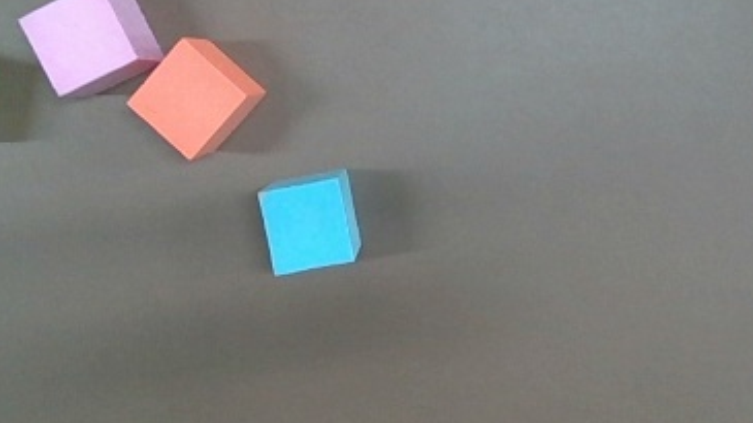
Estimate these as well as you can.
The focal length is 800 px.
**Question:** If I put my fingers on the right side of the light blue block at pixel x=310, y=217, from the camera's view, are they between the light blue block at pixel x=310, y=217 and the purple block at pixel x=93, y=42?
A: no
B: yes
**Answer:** A: no

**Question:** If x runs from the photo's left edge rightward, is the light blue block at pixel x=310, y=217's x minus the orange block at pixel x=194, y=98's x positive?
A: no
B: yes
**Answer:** B: yes

